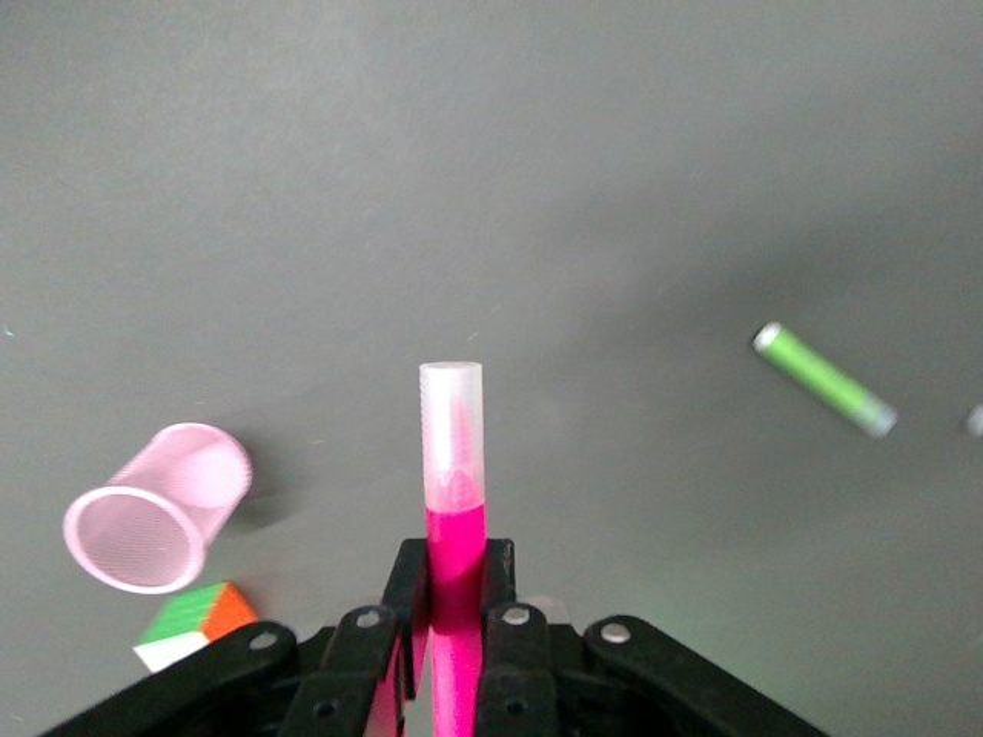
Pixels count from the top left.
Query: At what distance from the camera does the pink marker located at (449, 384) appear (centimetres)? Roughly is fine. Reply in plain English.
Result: The pink marker located at (449, 384) has a depth from the camera of 14 centimetres.
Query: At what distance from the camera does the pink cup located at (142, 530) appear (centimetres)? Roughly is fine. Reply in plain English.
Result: The pink cup located at (142, 530) has a depth from the camera of 45 centimetres.
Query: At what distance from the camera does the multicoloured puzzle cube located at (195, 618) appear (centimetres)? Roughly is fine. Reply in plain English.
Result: The multicoloured puzzle cube located at (195, 618) has a depth from the camera of 51 centimetres.
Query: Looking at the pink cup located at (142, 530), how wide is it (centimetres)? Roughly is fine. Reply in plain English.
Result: The breadth of the pink cup located at (142, 530) is about 9 centimetres.
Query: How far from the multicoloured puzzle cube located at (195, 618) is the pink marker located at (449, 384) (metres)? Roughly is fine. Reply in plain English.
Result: Going straight from the pink marker located at (449, 384) to the multicoloured puzzle cube located at (195, 618) covers 0.49 metres.
